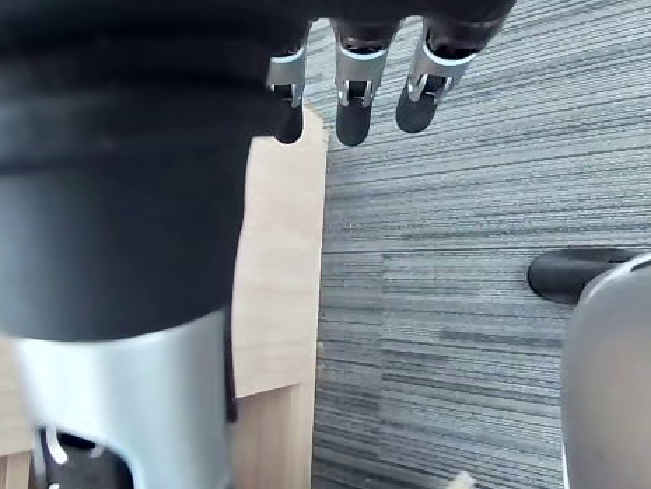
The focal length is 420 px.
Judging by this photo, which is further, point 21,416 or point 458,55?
point 21,416

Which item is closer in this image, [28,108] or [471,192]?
[28,108]

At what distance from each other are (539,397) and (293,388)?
337 mm

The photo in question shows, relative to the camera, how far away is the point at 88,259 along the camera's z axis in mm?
50

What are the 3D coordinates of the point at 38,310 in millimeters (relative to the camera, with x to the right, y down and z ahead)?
(-37, 9, 51)

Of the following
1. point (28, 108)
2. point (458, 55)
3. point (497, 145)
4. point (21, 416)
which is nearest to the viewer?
point (28, 108)

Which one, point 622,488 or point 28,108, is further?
point 622,488

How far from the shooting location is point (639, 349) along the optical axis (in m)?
0.185

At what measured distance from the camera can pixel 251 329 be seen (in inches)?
21.86

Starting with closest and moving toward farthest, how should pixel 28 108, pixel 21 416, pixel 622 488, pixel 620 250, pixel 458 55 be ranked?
pixel 28 108 < pixel 458 55 < pixel 622 488 < pixel 21 416 < pixel 620 250

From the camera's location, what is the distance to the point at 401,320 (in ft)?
2.137

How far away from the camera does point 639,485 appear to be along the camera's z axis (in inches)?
6.84

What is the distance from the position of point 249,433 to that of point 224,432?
69.4cm

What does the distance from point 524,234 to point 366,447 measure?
0.384 meters

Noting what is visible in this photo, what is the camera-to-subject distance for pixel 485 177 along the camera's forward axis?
2.007ft

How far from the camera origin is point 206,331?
0.060m

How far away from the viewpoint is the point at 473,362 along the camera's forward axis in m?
0.594

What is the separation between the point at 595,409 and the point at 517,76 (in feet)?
1.749

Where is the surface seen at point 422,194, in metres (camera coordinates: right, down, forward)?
(0.146, -0.077, 0.656)

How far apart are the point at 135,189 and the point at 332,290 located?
67.2 cm

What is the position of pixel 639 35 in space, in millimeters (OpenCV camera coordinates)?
(380, -254, 536)

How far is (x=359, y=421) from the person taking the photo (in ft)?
2.176

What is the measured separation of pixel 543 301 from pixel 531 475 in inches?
8.38
